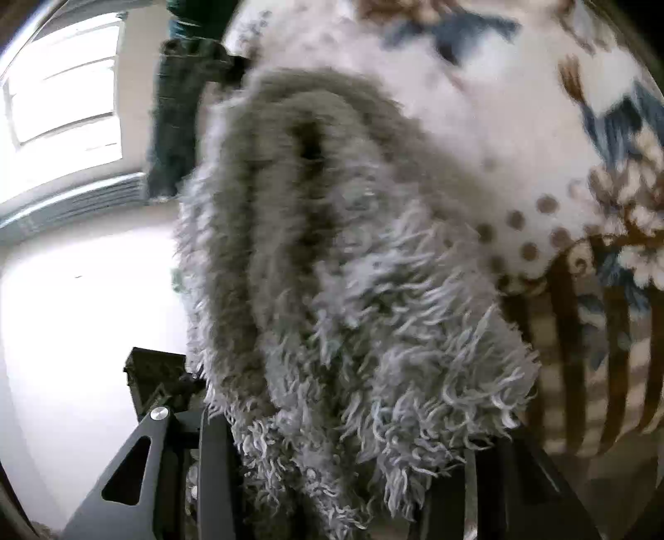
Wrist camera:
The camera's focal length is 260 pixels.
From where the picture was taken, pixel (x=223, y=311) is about 7 centimeters away.
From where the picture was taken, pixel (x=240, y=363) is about 7 centimeters away.
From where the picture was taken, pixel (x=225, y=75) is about 29 centimeters away.
